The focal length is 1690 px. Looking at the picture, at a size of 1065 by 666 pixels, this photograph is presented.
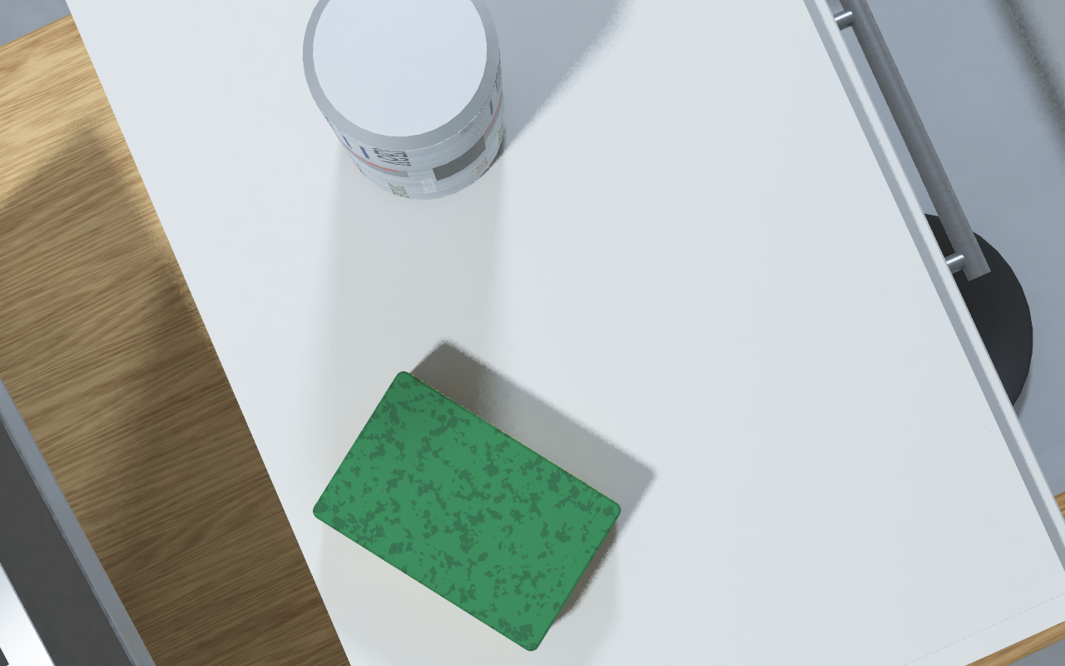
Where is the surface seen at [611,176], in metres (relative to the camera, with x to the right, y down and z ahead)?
(0.032, -0.063, 0.683)

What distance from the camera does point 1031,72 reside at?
1.000m

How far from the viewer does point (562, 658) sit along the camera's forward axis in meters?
0.670

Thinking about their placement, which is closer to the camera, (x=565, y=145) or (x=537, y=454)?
(x=537, y=454)

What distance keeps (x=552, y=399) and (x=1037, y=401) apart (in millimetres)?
423

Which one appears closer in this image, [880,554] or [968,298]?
[880,554]

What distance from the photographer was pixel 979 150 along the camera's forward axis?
0.997 metres

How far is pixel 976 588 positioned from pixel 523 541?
185 millimetres

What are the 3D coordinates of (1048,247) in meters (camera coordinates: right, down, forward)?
(0.303, -0.050, 0.993)

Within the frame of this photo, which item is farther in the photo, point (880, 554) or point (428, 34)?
point (880, 554)

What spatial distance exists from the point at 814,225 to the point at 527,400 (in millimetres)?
136

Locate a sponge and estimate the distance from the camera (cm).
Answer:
(467, 510), 63.7 cm

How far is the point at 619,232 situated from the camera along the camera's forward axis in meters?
0.681

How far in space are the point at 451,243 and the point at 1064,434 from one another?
0.469m

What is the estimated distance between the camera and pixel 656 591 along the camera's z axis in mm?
672

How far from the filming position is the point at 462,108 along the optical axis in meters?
0.561

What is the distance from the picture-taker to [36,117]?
1012mm

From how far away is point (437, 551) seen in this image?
0.636 metres
